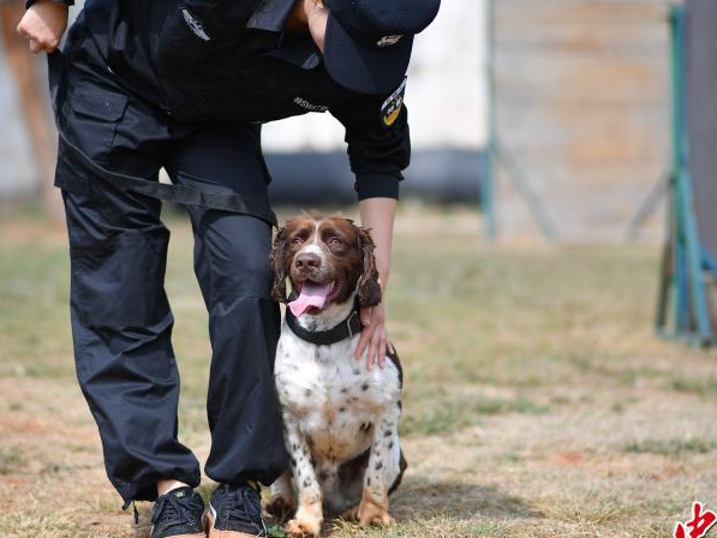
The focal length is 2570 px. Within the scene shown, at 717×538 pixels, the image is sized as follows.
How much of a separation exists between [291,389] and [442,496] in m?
1.31

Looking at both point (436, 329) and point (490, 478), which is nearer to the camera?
point (490, 478)

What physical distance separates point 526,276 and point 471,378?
767 centimetres

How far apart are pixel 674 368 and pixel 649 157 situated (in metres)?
12.6

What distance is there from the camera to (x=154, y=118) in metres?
7.74

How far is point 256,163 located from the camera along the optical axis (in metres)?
7.96

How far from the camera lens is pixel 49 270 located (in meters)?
21.2

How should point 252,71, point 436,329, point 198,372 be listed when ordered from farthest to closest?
point 436,329, point 198,372, point 252,71

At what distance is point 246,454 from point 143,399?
1.23ft

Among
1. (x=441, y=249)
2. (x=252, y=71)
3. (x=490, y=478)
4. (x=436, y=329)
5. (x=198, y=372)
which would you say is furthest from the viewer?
(x=441, y=249)

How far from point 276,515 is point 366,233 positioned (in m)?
1.11

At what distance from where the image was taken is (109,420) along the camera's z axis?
762 cm

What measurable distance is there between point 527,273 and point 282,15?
14.3 m

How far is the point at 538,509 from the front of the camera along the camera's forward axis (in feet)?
27.5

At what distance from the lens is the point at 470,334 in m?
15.3

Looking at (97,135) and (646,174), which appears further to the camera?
(646,174)

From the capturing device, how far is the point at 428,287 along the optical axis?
19184 mm

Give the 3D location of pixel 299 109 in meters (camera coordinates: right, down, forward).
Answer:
(-0.17, -0.45, 7.34)

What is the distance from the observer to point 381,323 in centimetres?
781

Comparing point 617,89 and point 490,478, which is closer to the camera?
point 490,478

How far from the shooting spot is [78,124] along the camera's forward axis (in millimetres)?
7808

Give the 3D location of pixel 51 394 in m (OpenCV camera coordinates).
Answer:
(-1.45, 0.59, 12.11)

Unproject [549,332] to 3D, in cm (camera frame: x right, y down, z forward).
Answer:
(116, 38, 1563)
